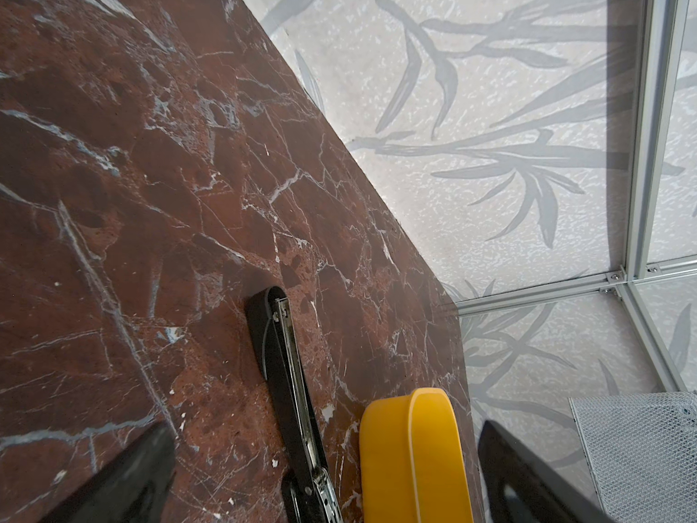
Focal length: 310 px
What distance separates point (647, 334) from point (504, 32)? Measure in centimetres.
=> 65.8
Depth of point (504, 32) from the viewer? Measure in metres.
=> 0.413
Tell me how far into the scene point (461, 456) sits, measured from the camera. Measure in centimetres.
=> 40.4
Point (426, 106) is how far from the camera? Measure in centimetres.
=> 48.9
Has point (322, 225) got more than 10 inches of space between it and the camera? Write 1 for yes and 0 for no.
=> 1
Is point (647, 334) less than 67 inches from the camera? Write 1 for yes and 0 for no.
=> 1
